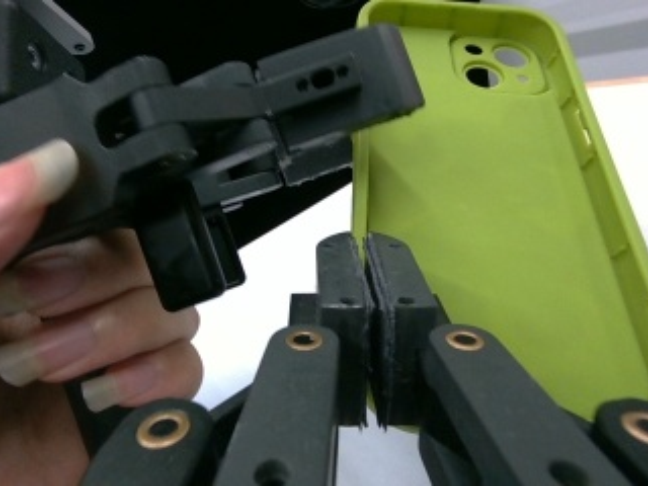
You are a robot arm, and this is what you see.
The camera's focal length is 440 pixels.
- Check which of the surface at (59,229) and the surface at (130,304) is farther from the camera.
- the surface at (130,304)
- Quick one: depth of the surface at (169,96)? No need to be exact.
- about 3 in
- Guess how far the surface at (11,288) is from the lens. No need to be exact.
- about 4 in
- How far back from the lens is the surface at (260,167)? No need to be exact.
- about 6 in
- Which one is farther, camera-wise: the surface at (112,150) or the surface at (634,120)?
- the surface at (634,120)
